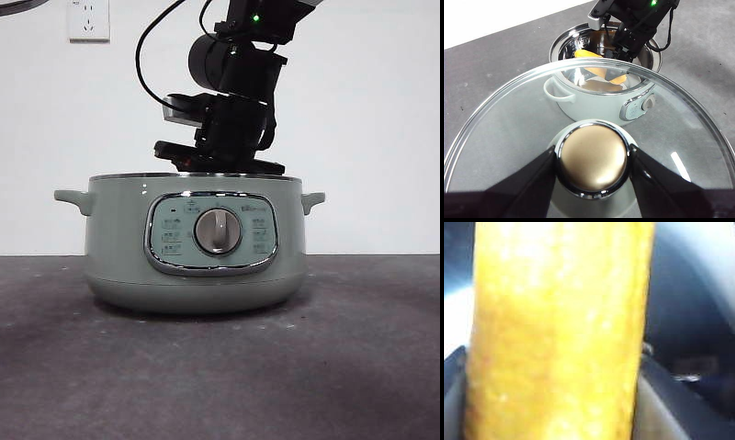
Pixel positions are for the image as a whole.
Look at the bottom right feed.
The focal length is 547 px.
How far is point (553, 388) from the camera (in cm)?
9.4
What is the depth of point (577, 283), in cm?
9.4
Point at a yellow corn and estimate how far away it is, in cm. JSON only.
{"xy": [562, 269], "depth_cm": 9.3}
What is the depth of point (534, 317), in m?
0.094
